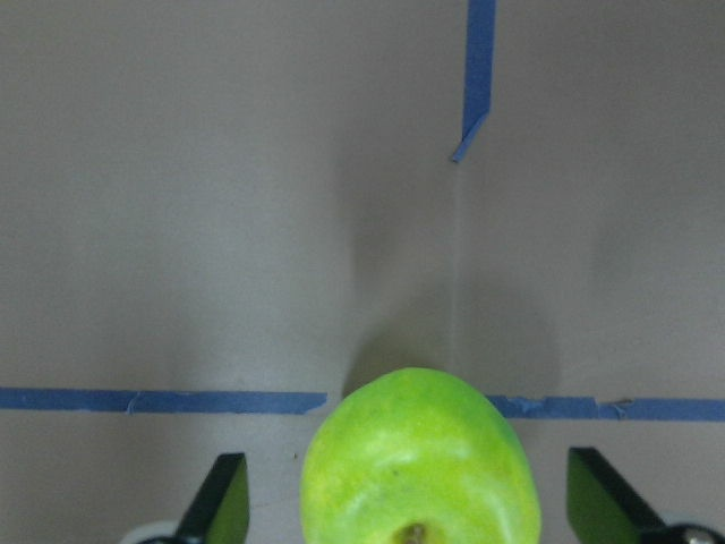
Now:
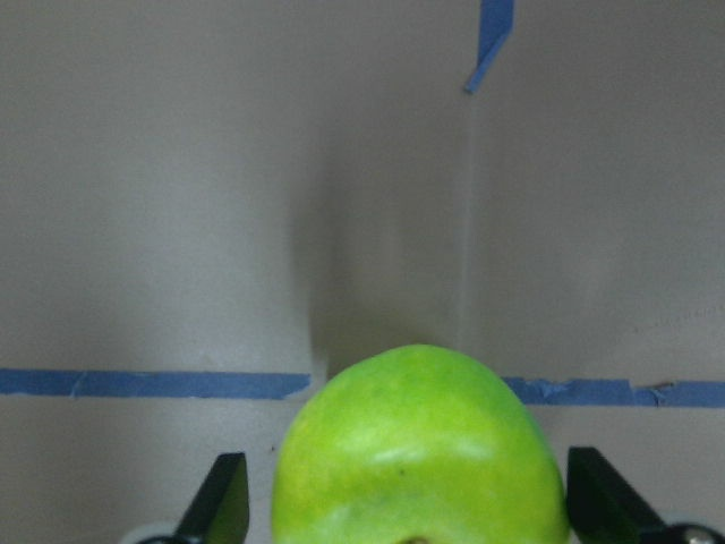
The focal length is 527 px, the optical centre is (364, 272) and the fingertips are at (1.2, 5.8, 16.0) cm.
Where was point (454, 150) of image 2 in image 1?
[444, 209]
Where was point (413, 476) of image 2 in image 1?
[404, 474]
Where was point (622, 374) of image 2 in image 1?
[588, 393]
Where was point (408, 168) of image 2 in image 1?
[407, 223]
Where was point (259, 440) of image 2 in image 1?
[284, 449]
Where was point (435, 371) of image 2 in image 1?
[419, 389]
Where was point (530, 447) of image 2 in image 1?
[495, 447]
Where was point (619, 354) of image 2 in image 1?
[584, 376]
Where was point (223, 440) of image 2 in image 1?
[253, 449]
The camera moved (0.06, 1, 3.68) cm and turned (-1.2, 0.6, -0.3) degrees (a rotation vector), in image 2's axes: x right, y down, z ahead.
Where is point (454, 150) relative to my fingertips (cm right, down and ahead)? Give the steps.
Match in image 1: (444, 209)
Lens distortion: small
Without the rotation = (444, 209) rotated by (1.2, -0.6, 0.3) degrees = (439, 198)
Parallax in y = 198 - 150 = 48 px
Pixels from centre = 198 - 272 = -74 px
Depth = (focal length · move down - pixels from centre · move ahead) / parallax = (527 · 1 - (-74) · 3.68) / 48 = (527 - (-272.32)) / 48 = 799.32 / 48 = 16.7 cm
Right of the camera = (x - centre x) · depth / focal length = (454 - 364) · 16.7 / 527 = 2.9 cm
Down from the camera = (y - centre y) · depth / focal length = (150 - 272) · 16.7 / 527 = -3.9 cm
Offset = (right, down, depth) - fingertips = (2.9, -3.9, 16.7) - (1.2, 5.8, 16.0) = (1.7, -9.7, 0.7) cm
Would closing now pinch that exact spot? no
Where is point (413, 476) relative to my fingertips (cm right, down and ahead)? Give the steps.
Match in image 1: (404, 474)
Lens distortion: small, but the shift is too small to rely on once the turn is undone
Depth by eye ≈ 13.4 cm
Right of the camera = (x - centre x) · depth / focal length = (413 - 364) · 13.4 / 527 = 1.2 cm
Down from the camera = (y - centre y) · depth / focal length = (476 - 272) · 13.4 / 527 = 5.2 cm
Offset = (right, down, depth) - fingertips = (1.2, 5.2, 13.4) - (1.2, 5.8, 16.0) = (0.0, -0.6, -2.6) cm
Would closing now pinch that exact spot? maybe
